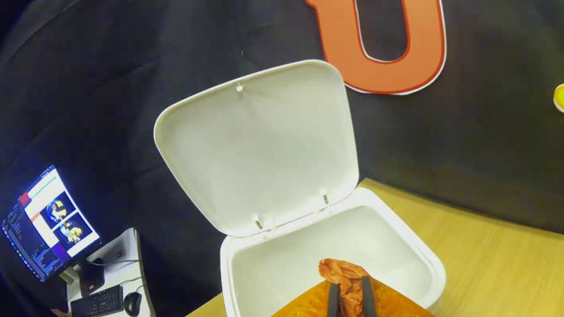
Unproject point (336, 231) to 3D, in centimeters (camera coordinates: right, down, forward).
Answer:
(6.9, 11.1, 32.0)

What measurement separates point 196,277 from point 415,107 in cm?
108.1

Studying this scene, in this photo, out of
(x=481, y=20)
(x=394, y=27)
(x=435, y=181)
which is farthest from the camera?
(x=435, y=181)

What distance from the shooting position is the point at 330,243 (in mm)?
335

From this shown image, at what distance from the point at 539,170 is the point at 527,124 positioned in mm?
108

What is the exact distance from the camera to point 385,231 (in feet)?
0.863

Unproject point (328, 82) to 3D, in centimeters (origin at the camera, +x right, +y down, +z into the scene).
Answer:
(4.4, -8.8, 24.5)

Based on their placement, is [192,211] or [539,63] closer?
[539,63]

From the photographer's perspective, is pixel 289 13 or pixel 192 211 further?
pixel 192 211

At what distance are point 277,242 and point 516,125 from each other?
1.394 ft

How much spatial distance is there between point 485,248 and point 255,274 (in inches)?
18.86

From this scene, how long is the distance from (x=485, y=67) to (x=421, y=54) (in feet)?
0.384

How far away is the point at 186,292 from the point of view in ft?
3.279

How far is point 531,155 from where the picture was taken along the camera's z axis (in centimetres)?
27.5

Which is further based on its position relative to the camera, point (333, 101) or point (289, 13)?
point (289, 13)

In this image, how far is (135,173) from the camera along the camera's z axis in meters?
0.729

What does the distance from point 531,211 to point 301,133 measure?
19.69 inches

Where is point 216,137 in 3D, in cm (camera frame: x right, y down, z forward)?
(-6.6, -2.3, 24.6)

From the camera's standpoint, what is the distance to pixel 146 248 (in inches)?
35.00

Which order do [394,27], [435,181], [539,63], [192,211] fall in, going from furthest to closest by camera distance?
1. [192,211]
2. [435,181]
3. [394,27]
4. [539,63]

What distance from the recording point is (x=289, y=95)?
0.244 meters

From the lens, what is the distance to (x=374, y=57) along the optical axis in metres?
0.441

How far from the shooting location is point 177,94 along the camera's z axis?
0.713 m
